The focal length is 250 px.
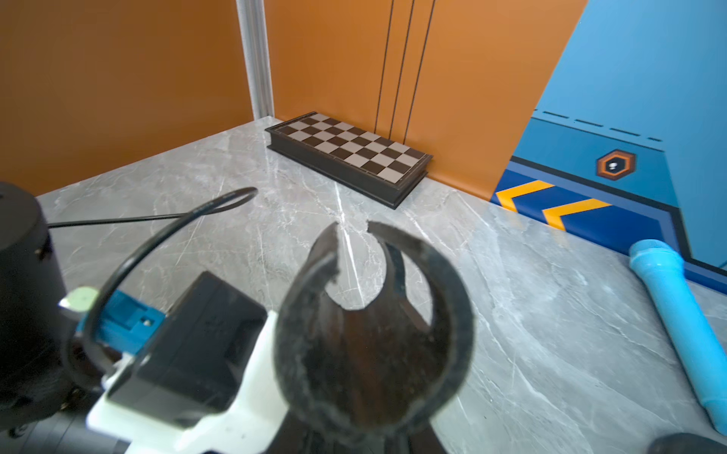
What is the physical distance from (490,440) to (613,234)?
42.3 centimetres

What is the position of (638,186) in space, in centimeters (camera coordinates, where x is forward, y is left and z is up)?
(38.9, -43.3, 5.0)

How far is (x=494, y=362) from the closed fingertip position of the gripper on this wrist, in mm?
237

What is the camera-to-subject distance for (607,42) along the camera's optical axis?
335mm

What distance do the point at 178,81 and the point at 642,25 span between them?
0.74m

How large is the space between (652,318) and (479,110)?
0.36 m

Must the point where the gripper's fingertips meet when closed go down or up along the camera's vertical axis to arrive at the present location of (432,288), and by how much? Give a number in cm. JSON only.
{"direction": "up", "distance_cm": 3.6}

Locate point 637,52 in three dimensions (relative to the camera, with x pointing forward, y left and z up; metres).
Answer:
(0.327, -0.361, 0.203)

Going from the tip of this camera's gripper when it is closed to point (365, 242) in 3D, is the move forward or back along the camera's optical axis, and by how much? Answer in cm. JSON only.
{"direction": "forward", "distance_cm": 27.7}

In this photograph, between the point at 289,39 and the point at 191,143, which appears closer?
the point at 191,143

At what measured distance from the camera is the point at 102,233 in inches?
13.27

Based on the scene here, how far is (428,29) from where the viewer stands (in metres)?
0.43

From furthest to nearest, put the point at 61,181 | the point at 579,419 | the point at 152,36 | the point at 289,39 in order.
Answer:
1. the point at 289,39
2. the point at 152,36
3. the point at 61,181
4. the point at 579,419

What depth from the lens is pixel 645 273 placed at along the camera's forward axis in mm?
354

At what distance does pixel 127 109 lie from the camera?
18.31 inches

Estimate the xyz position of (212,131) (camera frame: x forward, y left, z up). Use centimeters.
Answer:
(61.8, 34.6, 20.5)

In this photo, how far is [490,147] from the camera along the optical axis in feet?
1.54

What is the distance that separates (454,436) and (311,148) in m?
0.44

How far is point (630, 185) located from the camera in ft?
1.29

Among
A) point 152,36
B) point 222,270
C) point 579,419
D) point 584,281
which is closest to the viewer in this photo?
point 579,419

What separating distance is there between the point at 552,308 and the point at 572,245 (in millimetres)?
156

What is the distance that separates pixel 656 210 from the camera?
393 mm

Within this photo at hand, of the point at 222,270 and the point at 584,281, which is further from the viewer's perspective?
the point at 584,281

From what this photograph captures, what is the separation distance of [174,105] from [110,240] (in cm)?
32.2

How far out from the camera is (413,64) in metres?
0.47

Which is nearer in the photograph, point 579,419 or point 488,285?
point 579,419

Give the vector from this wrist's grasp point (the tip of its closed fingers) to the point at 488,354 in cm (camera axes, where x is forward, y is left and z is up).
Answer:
(17.4, -14.0, -8.0)
